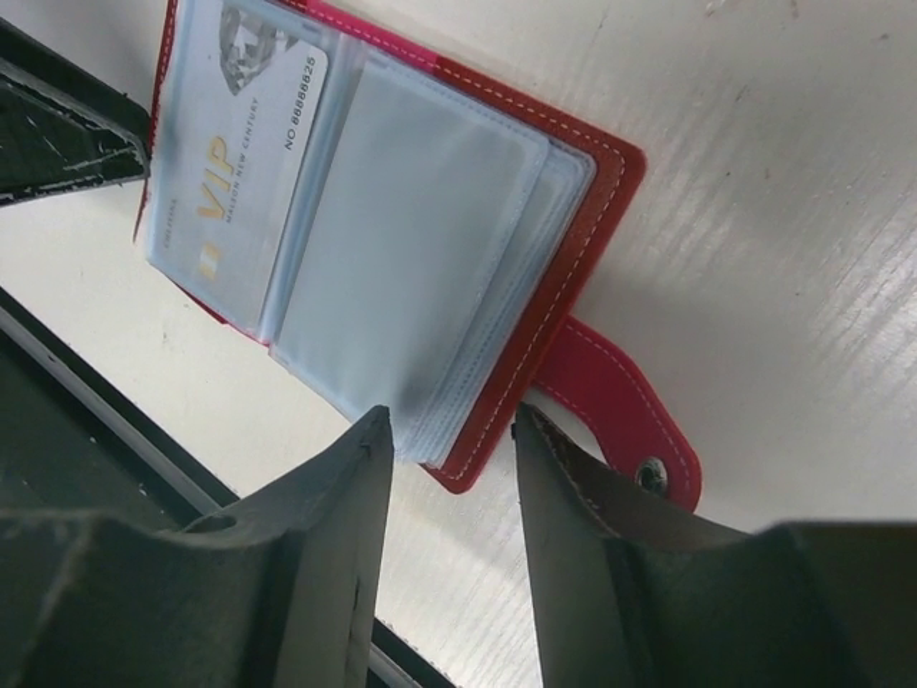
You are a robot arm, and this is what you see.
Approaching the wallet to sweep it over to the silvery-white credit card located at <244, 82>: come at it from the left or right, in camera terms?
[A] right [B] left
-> [A] right
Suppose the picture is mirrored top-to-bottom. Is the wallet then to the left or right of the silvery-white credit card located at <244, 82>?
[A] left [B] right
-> [B] right
